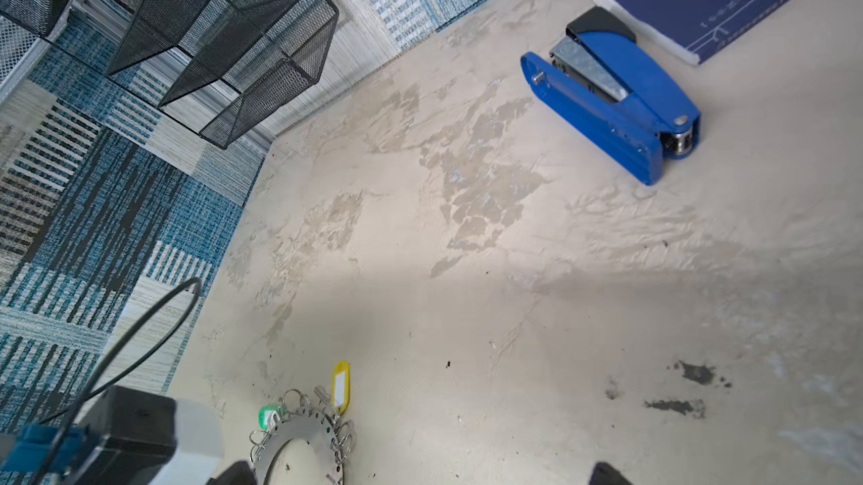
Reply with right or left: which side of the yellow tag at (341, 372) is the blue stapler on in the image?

Right

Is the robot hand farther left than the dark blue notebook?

Yes

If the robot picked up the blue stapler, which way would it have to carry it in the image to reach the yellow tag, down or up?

Down

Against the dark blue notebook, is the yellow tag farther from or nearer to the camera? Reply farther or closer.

Farther

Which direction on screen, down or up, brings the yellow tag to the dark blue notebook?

Up

